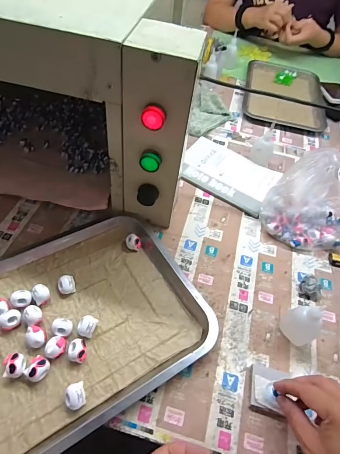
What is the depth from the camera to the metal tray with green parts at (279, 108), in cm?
83.0
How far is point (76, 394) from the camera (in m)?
0.34
